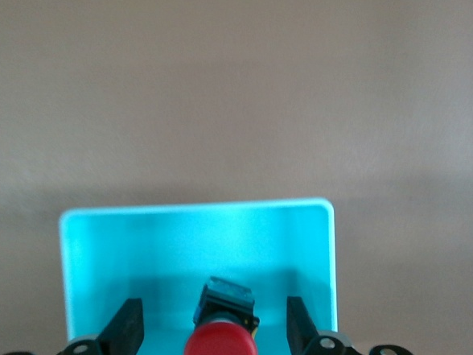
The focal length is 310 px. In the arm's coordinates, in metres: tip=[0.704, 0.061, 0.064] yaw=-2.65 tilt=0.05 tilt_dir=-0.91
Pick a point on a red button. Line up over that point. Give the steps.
Red button: pixel (220, 351)
Where the gripper would land: (218, 290)
Gap right in the image: about 0.004 m
Gap up in the image: about -0.017 m
Image right, in the arm's axes = (cos(yaw), sin(yaw)) = (cos(-2.65), sin(-2.65)) = (-0.882, -0.472)
Image up, in the arm's axes = (-sin(yaw), cos(yaw)) = (0.472, -0.882)
Move = gap right * image right + gap up * image up = 0.004 * (-0.882, -0.472) + (-0.017) * (0.472, -0.882) = (-0.012, 0.013) m
Target = tip + move = (0.704, 0.061) + (-0.012, 0.013) = (0.692, 0.074) m
Length of the move = sqrt((-0.012)^2 + 0.013^2) = 0.018 m
Lined up to begin with (within 0.02 m)? 0.018 < 0.02, so yes
